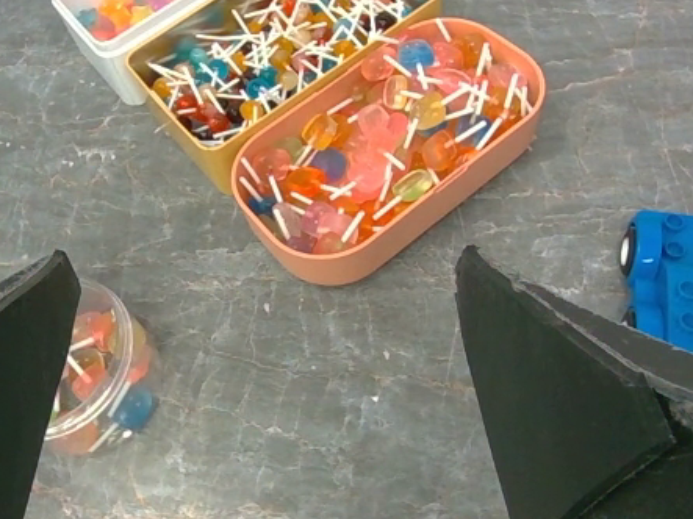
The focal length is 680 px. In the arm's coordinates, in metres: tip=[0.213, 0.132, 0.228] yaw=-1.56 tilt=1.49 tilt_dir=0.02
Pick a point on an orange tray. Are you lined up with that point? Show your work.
Orange tray: pixel (340, 268)
Where the gripper would land if lowered straight down: (358, 479)
Gap right in the image ≈ 0.001 m
Gap up in the image ≈ 0.099 m
Image right, in the arm's axes = (cos(yaw), sin(yaw)) = (cos(-1.56), sin(-1.56)) = (0.011, -1.000)
Image up, in the arm's axes = (-sin(yaw), cos(yaw)) = (1.000, 0.011)
Move = gap right * image right + gap up * image up = 0.001 * (0.011, -1.000) + 0.099 * (1.000, 0.011) = (0.099, 0.000) m
Target = tip + move = (0.213, 0.132) + (0.099, 0.000) = (0.312, 0.132) m
Distance to move = sqrt(0.099^2 + 0.000^2) = 0.099 m
Lined up (within 0.02 m)? 0.099 >= 0.02, so no
